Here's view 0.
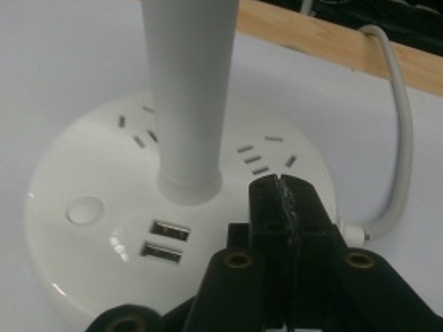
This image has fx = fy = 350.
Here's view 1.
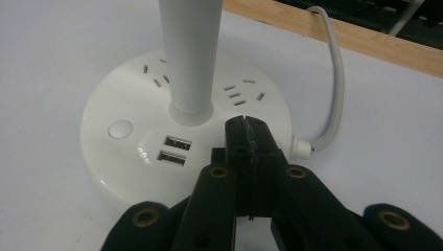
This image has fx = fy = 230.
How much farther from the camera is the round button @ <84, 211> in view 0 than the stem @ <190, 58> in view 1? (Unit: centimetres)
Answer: 3.3 cm
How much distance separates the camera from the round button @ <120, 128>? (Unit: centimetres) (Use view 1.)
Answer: 11.7 cm
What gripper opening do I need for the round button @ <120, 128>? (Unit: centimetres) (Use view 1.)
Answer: 1.3 cm
